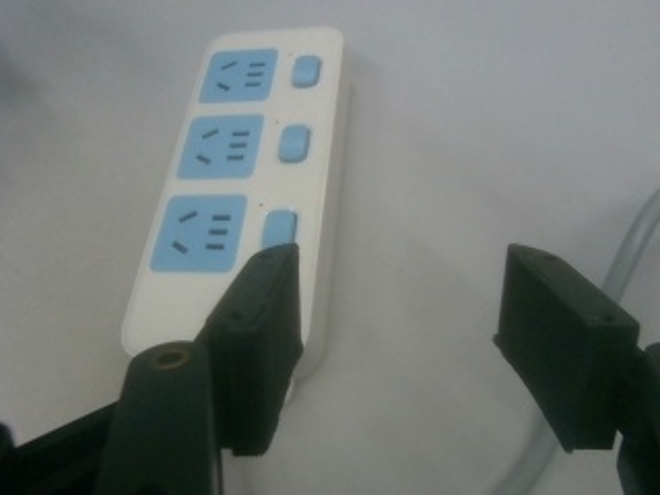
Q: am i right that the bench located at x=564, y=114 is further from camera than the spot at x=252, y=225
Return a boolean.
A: True
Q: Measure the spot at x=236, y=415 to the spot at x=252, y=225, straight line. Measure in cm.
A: About 10.8 cm
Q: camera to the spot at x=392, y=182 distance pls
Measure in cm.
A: About 20.8 cm
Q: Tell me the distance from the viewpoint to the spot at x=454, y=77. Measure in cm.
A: About 22.9 cm
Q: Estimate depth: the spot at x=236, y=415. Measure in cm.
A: About 7.6 cm
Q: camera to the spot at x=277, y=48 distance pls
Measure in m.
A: About 0.218 m
